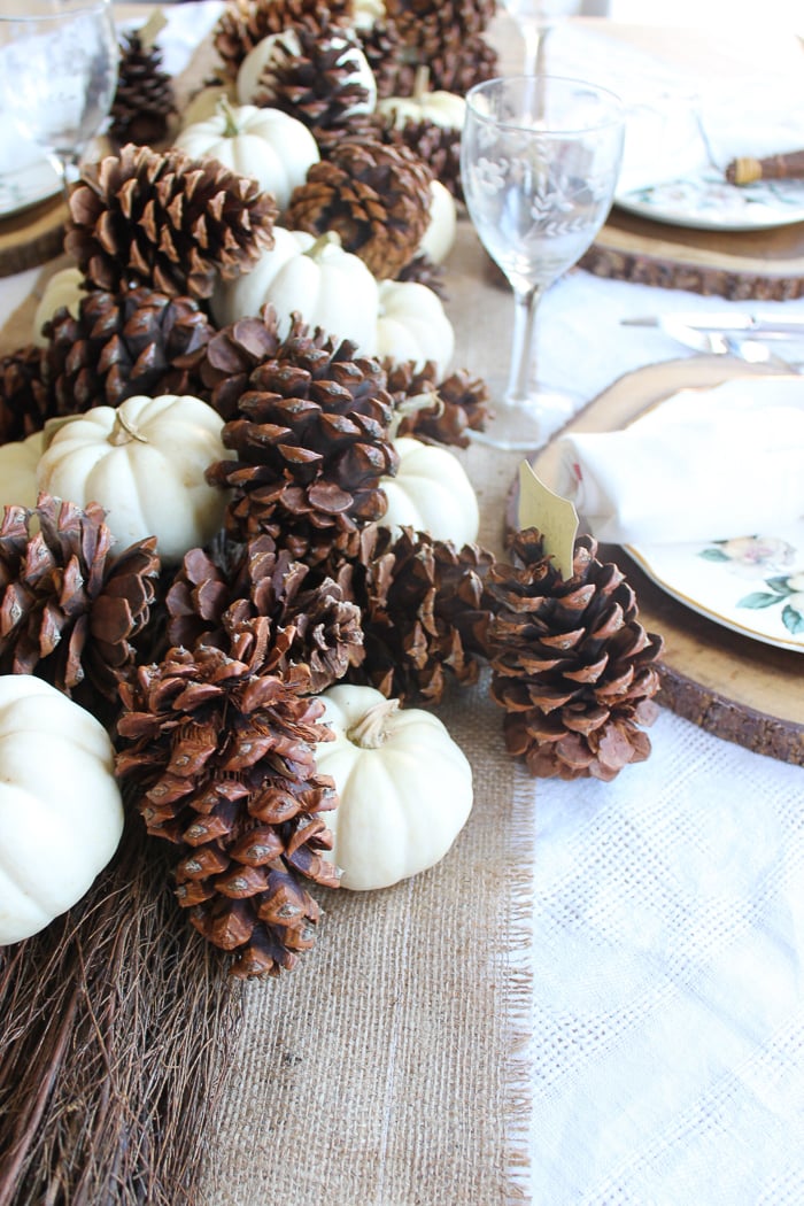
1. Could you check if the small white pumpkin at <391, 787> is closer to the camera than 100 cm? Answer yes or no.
yes
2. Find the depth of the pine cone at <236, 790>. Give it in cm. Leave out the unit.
49.8
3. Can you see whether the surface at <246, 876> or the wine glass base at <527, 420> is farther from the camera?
wine glass base at <527, 420>
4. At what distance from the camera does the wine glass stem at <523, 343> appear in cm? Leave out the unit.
76.5
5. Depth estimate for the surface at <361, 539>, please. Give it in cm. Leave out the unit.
58.1
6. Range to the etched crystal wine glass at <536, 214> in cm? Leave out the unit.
72.0
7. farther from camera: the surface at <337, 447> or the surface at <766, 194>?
surface at <766, 194>
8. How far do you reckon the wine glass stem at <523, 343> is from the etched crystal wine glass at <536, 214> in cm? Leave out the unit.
7.0
